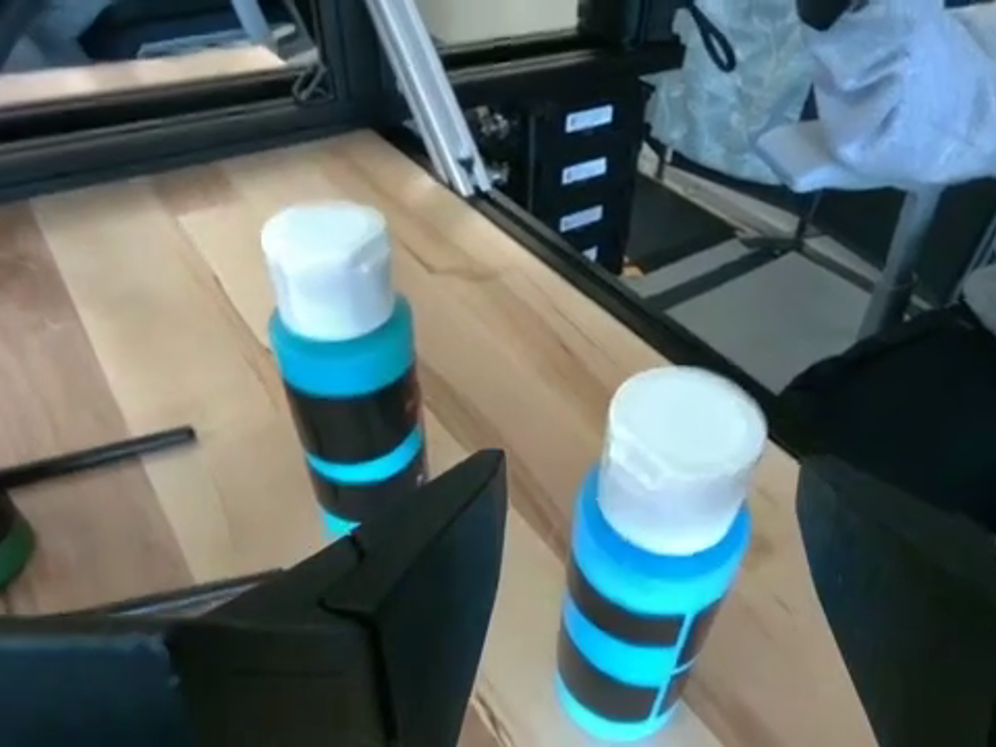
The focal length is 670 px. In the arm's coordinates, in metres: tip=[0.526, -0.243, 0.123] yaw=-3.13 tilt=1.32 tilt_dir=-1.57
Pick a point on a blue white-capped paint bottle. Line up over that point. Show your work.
Blue white-capped paint bottle: at (652, 544)
Spot straight below the gripper: (657, 516)
Gap right in the image ≈ 0.000 m
Gap up in the image ≈ 0.001 m
Image right, in the arm's axes = (cos(yaw), sin(yaw)) = (cos(-3.13), sin(-3.13)) = (-1.000, -0.012)
Image up, in the arm's axes = (-sin(yaw), cos(yaw)) = (0.012, -1.000)
Move = gap right × image right + gap up × image up = 0.000 × (-1.000, -0.012) + 0.001 × (0.012, -1.000) = (0.000, -0.001) m
New position = tip + move = (0.526, -0.243) + (0.000, -0.001) = (0.526, -0.244) m
Length of the move = √(0.000² + (-0.001)²) = 0.001 m
Lined up already (within 0.02 m)? 0.001 < 0.02, so yes
